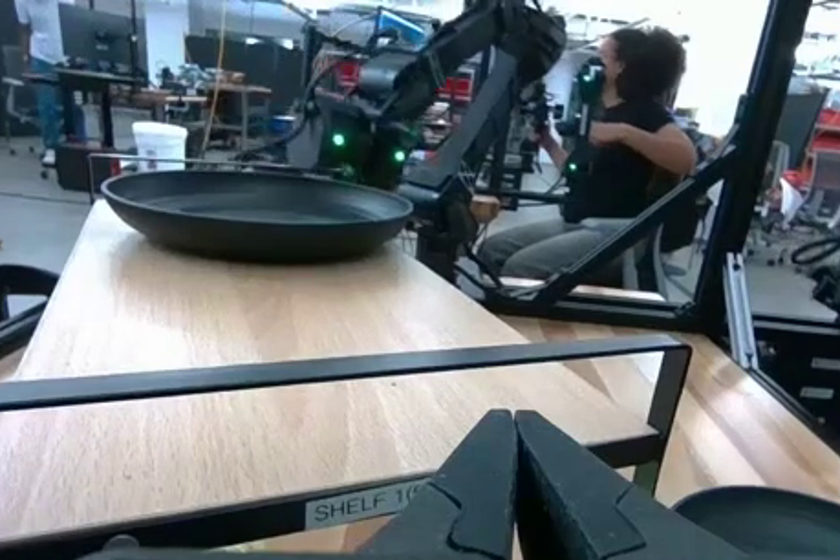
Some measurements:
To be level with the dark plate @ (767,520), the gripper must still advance 9.1 inches.
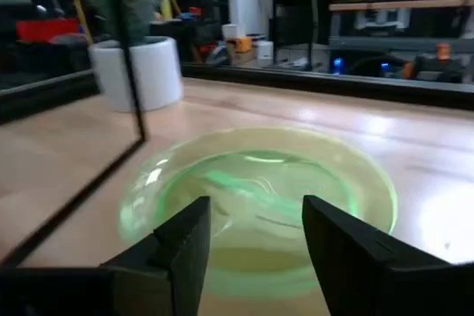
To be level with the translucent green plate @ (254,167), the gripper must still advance 4.0 inches.
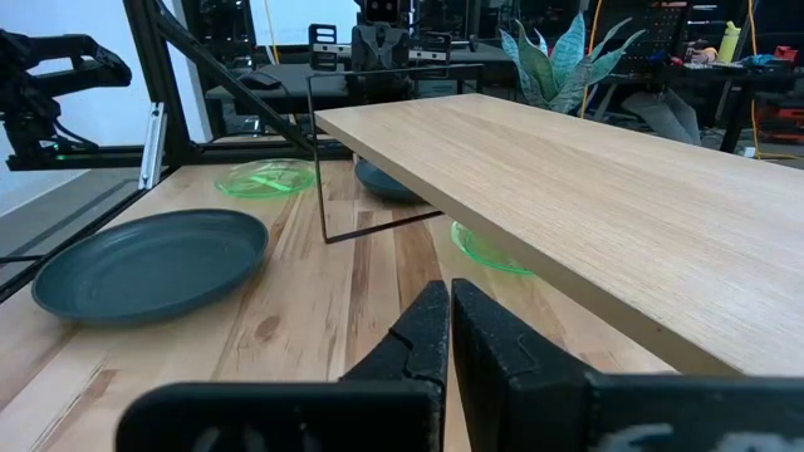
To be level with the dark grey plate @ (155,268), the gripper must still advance 10.6 inches.
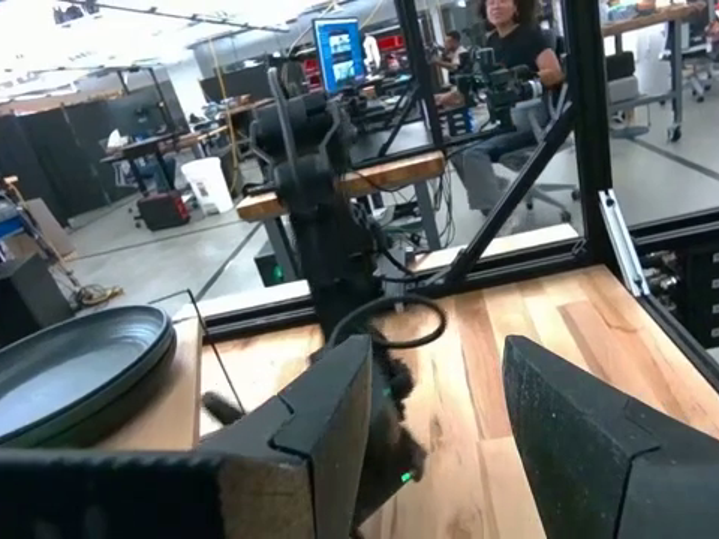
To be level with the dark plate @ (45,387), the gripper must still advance 10.0 inches.
